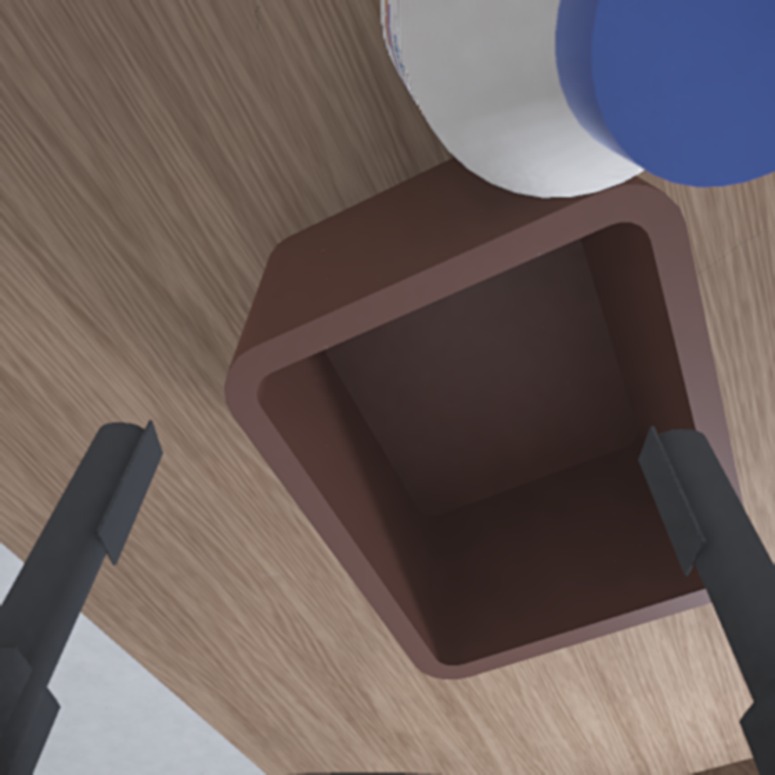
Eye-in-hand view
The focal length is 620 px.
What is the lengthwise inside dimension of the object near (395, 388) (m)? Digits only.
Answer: 0.146
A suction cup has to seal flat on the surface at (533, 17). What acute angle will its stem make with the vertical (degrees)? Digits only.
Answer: 64
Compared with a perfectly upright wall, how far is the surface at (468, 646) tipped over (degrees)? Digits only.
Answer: 0
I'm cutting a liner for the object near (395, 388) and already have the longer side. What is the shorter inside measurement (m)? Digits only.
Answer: 0.111
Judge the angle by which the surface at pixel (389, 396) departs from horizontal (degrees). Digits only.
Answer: 0
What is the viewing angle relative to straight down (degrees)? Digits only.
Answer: 32
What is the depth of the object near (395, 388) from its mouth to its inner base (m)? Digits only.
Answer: 0.083
